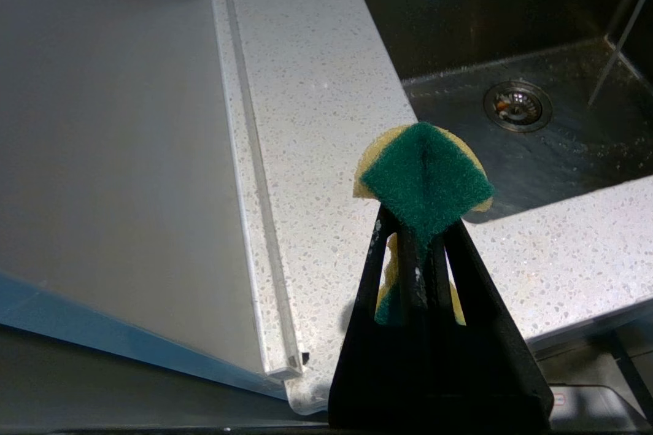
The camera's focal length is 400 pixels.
**Ignore everything else; how wide is the sink drain, in inches?**
4.6 inches

